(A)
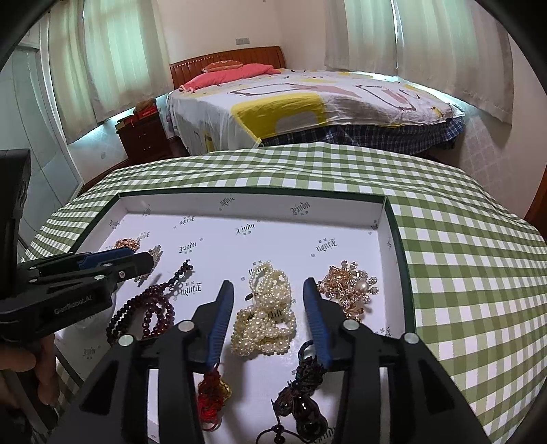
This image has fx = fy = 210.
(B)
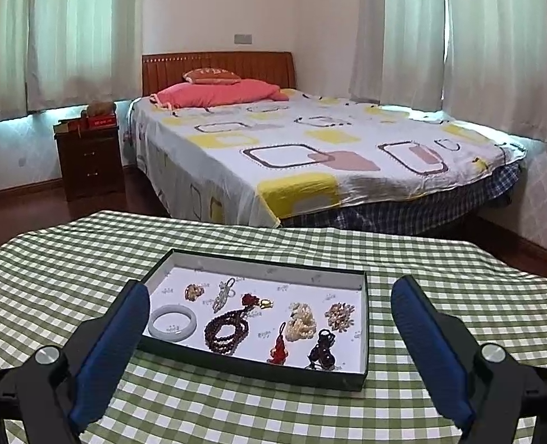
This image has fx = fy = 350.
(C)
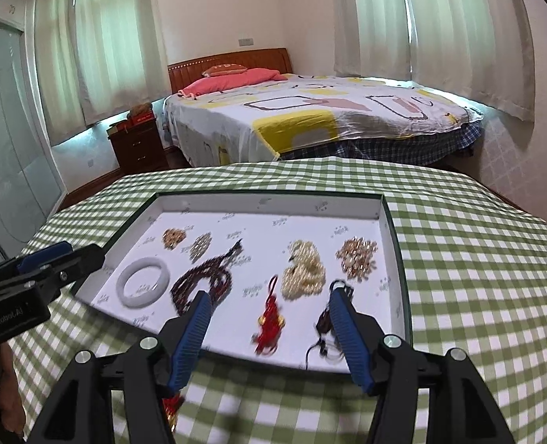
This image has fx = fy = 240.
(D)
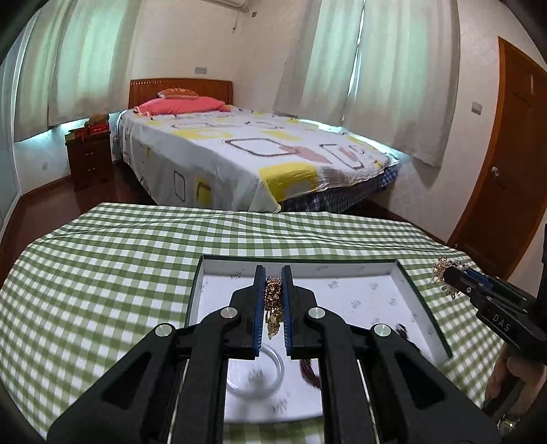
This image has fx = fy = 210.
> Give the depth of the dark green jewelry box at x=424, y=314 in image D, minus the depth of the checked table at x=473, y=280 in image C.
50 millimeters.
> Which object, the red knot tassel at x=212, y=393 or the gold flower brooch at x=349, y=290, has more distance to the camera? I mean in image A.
The gold flower brooch.
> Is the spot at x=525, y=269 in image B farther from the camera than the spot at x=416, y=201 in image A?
Yep.
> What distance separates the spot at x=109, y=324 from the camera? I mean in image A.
125 millimeters.
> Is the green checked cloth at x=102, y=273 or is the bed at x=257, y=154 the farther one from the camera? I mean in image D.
The bed.
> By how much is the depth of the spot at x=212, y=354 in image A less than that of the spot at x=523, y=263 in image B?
1310 millimeters.
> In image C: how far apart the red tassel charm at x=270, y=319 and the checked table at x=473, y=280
220 millimeters.
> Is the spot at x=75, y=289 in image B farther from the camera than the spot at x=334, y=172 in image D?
Nope.
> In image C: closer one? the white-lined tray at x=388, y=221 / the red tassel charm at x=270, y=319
The red tassel charm.
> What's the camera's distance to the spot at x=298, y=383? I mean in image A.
90 millimeters.
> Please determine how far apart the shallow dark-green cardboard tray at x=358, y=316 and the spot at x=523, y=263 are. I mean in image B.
1440 millimeters.
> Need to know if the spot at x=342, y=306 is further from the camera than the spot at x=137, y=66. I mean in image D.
Nope.
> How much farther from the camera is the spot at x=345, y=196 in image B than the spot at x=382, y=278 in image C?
649 millimeters.
